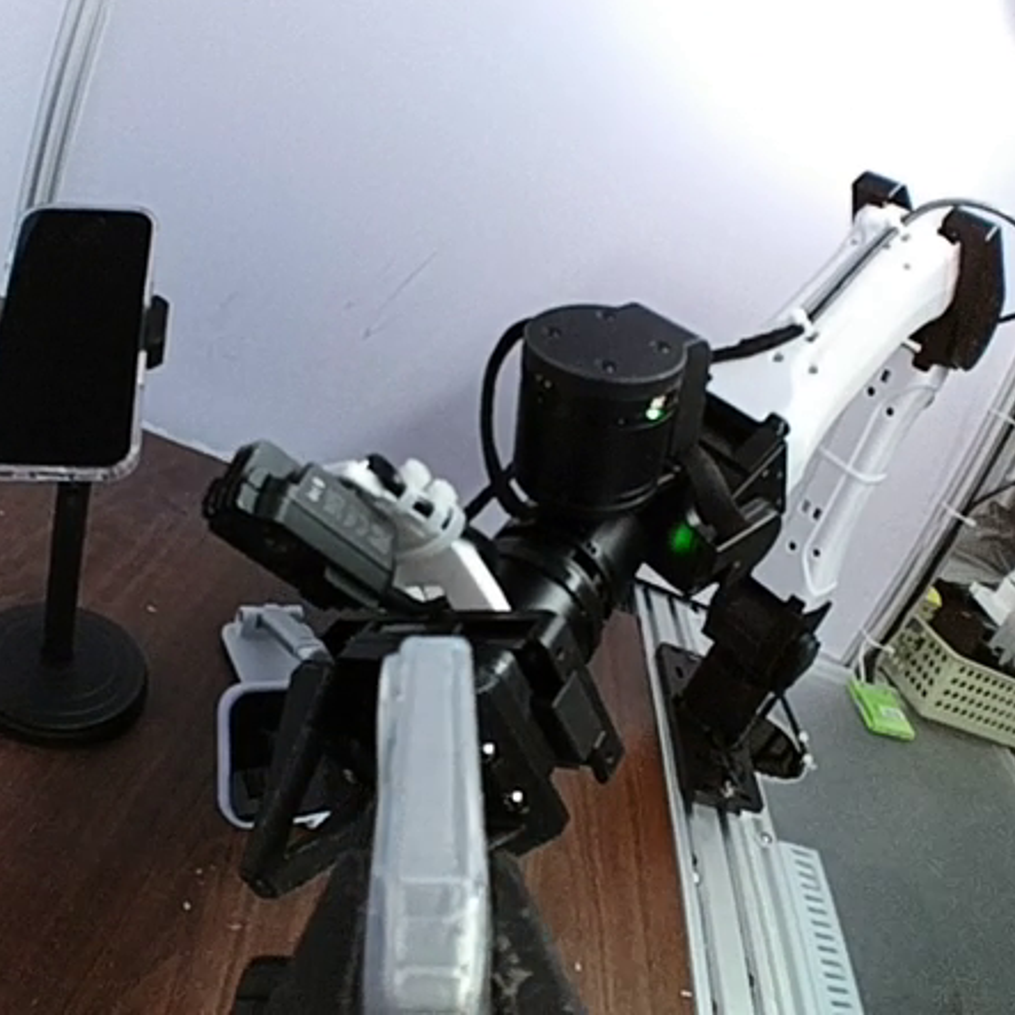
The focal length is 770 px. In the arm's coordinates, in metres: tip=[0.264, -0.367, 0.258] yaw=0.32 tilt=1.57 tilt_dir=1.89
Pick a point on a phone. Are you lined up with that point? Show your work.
Phone: at (58, 418)
Where the gripper would land if lowered vertically: (424, 887)
Gap right in the picture ≈ -0.147 m
Gap up in the picture ≈ 0.230 m
Picture right, in the arm's axes = (cos(yaw), sin(yaw)) = (cos(0.32), sin(0.32)) = (0.949, 0.315)
Picture up, in the arm's axes = (-sin(yaw), cos(yaw)) = (-0.315, 0.949)
Move = gap right × picture right + gap up × picture up = -0.147 × (0.949, 0.315) + 0.230 × (-0.315, 0.949) = (-0.212, 0.172) m
Target = tip + move = (0.264, -0.367) + (-0.212, 0.172) = (0.052, -0.195) m
Distance to move = √((-0.212)² + 0.172²) = 0.273 m
Lined up (within 0.02 m)? 0.273 ≥ 0.02, so no
